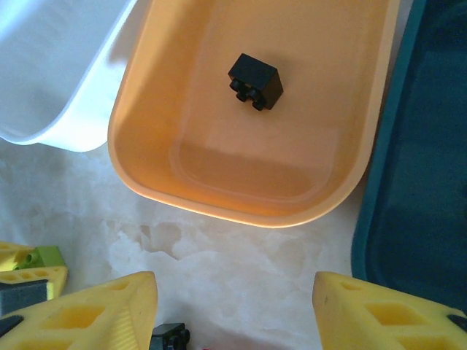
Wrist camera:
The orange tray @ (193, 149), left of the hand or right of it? left
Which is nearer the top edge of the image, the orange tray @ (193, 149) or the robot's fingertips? the orange tray @ (193, 149)
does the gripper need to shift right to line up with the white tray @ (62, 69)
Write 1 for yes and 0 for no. 0
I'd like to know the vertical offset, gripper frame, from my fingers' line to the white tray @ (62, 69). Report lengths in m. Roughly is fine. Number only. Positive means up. 0.04
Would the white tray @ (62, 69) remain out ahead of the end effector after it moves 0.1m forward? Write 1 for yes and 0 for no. 1
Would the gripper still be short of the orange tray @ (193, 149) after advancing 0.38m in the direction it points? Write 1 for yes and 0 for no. 0
